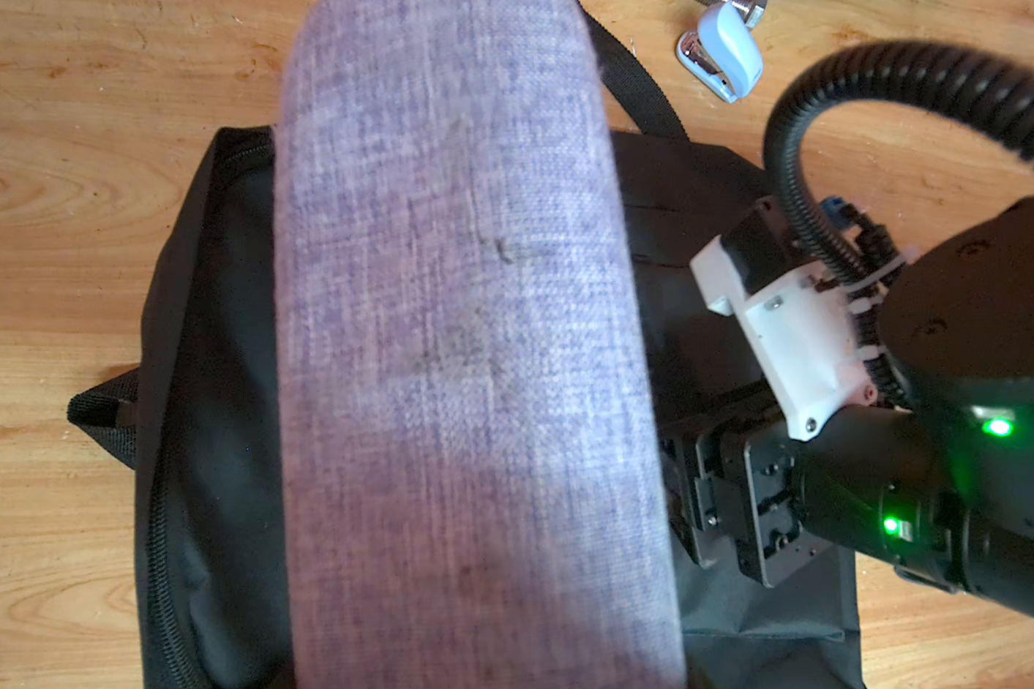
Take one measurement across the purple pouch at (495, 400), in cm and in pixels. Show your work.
Physical size ≈ 6.0 cm
Edge pixels: (280, 419), (648, 388)
Apparent size = √((648 − 280)² + (419 − 388)²) = 369 px
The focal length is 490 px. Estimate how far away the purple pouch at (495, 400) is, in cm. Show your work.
Depth = focal length × physical size ÷ apparent size = 490 × 6.0 ÷ 369 = 8.0 cm
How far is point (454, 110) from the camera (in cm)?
7.8
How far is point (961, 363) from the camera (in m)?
0.115
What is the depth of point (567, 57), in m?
0.084
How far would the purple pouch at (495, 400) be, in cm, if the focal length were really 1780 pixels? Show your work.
Depth = focal length × physical size ÷ apparent size = 1780 × 6.0 ÷ 369 = 28.9 cm
